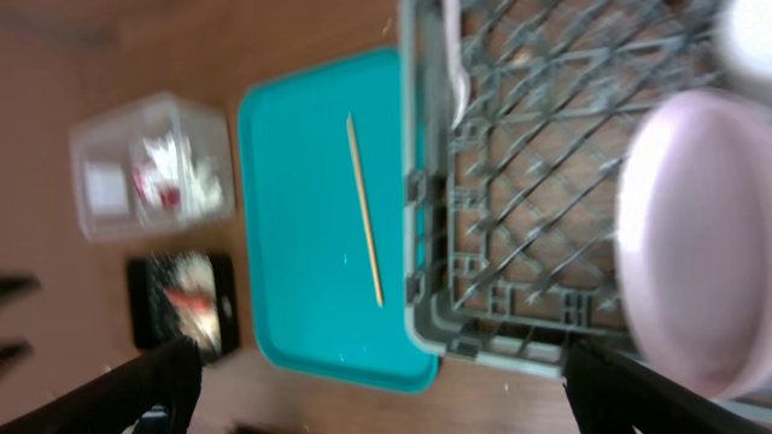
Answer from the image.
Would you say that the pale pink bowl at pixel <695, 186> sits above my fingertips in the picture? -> Yes.
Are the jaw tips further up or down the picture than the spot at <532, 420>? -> Up.
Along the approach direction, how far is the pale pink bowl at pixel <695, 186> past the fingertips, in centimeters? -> 16.9 cm.
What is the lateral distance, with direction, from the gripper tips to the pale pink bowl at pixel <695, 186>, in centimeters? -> Right by 20.4 cm.
